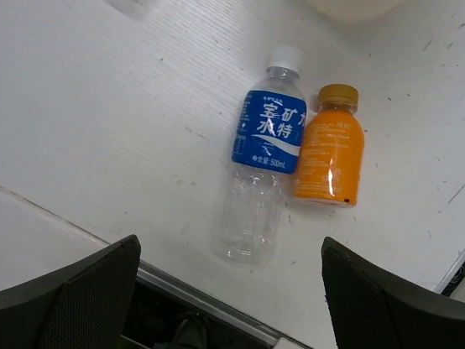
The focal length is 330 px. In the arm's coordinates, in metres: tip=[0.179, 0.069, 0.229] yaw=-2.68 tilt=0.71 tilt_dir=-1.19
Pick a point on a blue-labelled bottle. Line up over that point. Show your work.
Blue-labelled bottle: pixel (274, 112)
Spot straight below the gripper: (223, 185)
Offset right in the picture ≈ 0.044 m
Offset up in the picture ≈ 0.073 m
Picture right, in the arm's axes = (cos(yaw), sin(yaw)) = (cos(-2.68), sin(-2.68)) = (-0.895, -0.445)
Picture up, in the arm's axes = (-sin(yaw), cos(yaw)) = (0.445, -0.895)
Move = offset right × picture right + offset up × picture up = 0.044 × (-0.895, -0.445) + 0.073 × (0.445, -0.895) = (-0.007, -0.085) m
Goal = tip + move = (0.179, 0.069) + (-0.007, -0.085) = (0.172, -0.016) m
Distance to move = √((-0.007)² + (-0.085)²) = 0.085 m
Already lined up (within 0.02 m)? 0.085 ≥ 0.02, so no
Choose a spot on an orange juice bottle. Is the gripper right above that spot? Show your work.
Orange juice bottle: pixel (326, 179)
Spot straight below the gripper: (223, 185)
Offset right in the picture ≈ 0.093 m
Offset up in the picture ≈ 0.013 m
Picture right, in the arm's axes = (cos(yaw), sin(yaw)) = (cos(-2.68), sin(-2.68)) = (-0.895, -0.445)
Picture up, in the arm's axes = (-sin(yaw), cos(yaw)) = (0.445, -0.895)
Move = offset right × picture right + offset up × picture up = 0.093 × (-0.895, -0.445) + 0.013 × (0.445, -0.895) = (-0.077, -0.053) m
Goal = tip + move = (0.179, 0.069) + (-0.077, -0.053) = (0.102, 0.016) m
Distance to move = √((-0.077)² + (-0.053)²) = 0.093 m
Lined up (within 0.02 m)? 0.093 ≥ 0.02, so no
